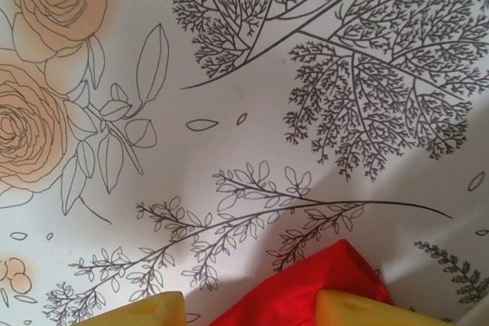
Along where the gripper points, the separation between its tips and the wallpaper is 0.9 in.
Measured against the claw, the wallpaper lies left.
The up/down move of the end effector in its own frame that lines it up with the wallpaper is 1.7 in up.
